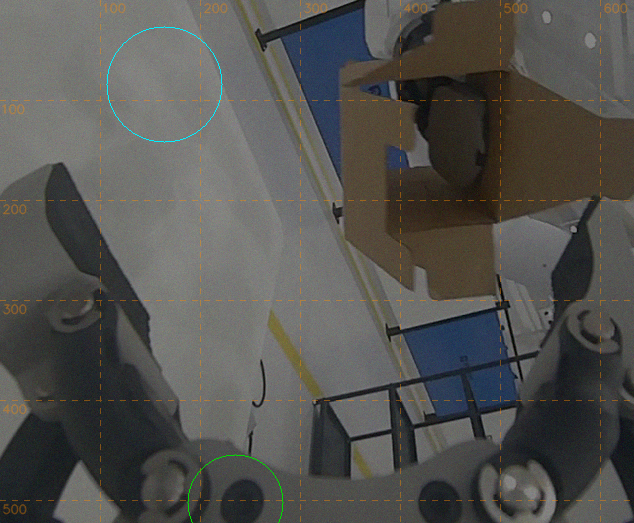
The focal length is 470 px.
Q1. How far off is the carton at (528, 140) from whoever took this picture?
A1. ~0.20 meters

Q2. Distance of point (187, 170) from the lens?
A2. ~0.50 meters

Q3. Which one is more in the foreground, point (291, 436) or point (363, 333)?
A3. point (291, 436)

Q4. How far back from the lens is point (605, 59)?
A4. ~5.03 meters

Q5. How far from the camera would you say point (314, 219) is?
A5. ~3.17 meters

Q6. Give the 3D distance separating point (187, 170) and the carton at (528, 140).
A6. ~0.39 meters

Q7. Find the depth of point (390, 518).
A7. ~0.06 meters

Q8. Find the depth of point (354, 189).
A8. ~0.23 meters

